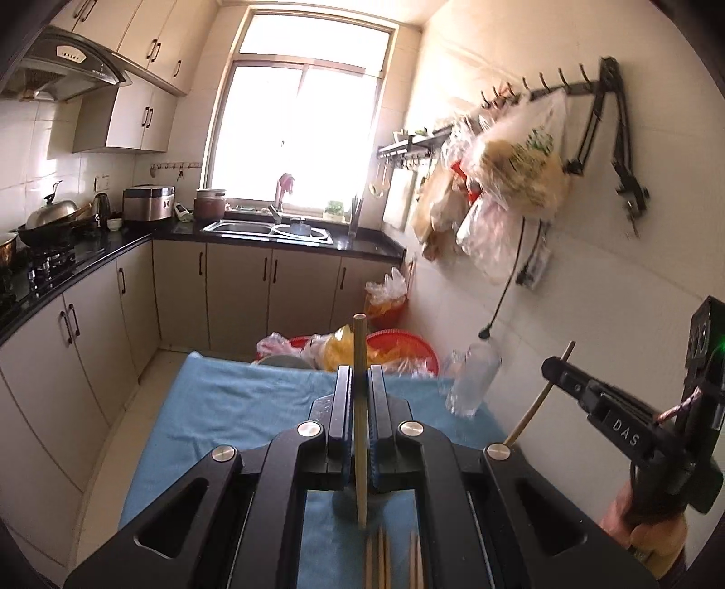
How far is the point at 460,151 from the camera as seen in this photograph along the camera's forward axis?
757 mm

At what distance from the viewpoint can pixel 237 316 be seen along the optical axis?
1.496m

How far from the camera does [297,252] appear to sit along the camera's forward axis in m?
1.416

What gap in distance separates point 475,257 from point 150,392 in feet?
5.422

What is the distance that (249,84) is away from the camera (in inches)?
57.33

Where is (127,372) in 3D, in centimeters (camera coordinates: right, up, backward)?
(-119.7, -36.0, -102.0)

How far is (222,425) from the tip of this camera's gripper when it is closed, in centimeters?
41.4

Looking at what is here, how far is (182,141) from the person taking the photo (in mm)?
1429

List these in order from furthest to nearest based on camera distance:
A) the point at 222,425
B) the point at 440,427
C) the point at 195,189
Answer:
the point at 195,189 > the point at 440,427 > the point at 222,425

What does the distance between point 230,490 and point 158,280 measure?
1.694 metres

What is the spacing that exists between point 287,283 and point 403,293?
2.048ft

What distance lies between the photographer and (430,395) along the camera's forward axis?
24.61 inches

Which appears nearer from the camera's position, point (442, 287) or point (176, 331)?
point (442, 287)

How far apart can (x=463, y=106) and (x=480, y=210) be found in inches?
27.13

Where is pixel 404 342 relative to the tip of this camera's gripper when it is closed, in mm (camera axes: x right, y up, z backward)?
(171, -124, -938)

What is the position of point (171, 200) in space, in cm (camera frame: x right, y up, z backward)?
(-110.3, 59.1, -127.0)

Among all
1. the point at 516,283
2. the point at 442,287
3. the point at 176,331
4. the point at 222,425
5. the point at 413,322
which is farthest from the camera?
the point at 176,331

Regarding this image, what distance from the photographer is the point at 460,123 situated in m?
0.733

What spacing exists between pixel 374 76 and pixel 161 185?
1760 millimetres

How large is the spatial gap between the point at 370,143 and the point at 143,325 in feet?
6.099

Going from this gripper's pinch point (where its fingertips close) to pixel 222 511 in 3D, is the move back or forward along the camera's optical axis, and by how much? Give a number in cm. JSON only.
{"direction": "back", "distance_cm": 8.1}

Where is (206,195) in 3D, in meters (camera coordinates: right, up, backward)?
(-0.969, 0.671, -1.474)

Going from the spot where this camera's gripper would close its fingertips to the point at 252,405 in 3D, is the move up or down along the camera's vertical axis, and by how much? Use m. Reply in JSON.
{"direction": "down", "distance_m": 0.164}

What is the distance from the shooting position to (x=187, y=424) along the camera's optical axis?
386 millimetres

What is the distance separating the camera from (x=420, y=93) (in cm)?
142.4

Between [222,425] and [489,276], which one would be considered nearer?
[222,425]

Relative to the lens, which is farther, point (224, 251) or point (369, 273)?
point (369, 273)
